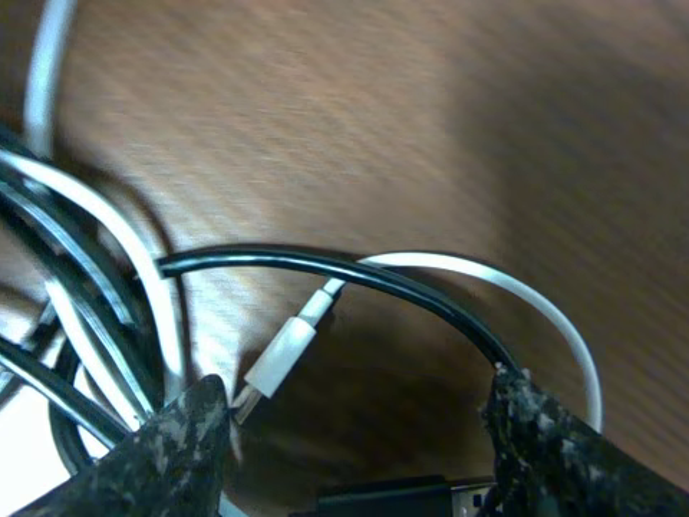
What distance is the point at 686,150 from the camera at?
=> 11.1 cm
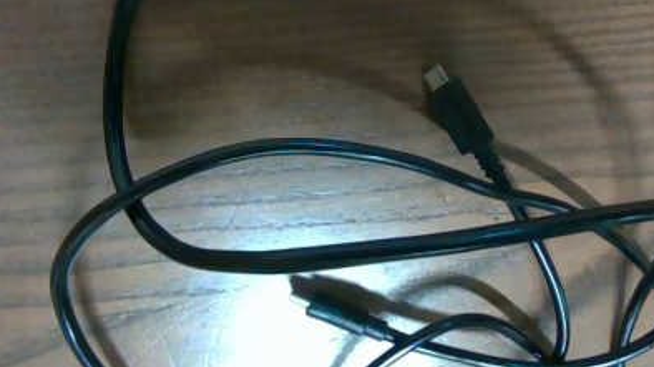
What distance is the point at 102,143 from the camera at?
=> 15.9 cm
